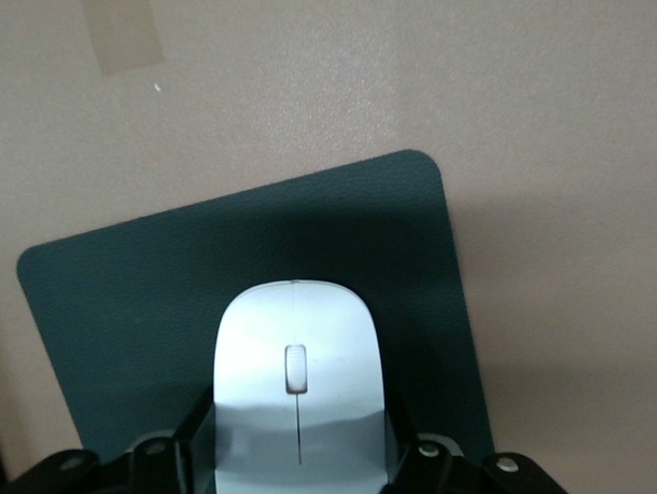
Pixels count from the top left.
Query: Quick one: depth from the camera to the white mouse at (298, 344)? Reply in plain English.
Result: 0.140 meters from the camera.
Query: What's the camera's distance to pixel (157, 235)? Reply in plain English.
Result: Pixel (157, 235) sits about 0.152 meters away.
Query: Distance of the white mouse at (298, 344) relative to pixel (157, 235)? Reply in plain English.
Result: That's roughly 0.065 meters.
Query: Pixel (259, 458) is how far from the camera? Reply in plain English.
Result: Approximately 0.135 meters.
